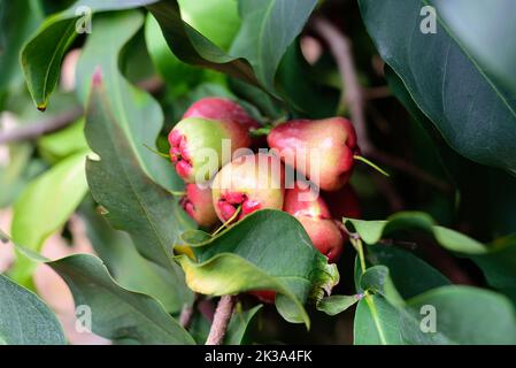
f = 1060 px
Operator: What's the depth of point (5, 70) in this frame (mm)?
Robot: 818mm.
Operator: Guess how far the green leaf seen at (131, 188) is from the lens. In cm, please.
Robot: 58.8cm.
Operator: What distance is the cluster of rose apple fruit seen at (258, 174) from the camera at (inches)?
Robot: 21.9in.
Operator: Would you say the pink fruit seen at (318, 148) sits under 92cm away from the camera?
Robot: Yes.
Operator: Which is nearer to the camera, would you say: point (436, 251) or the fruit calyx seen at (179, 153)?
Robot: The fruit calyx seen at (179, 153).
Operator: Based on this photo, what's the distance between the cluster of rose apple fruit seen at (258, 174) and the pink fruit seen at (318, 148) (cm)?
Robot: 3.6cm.
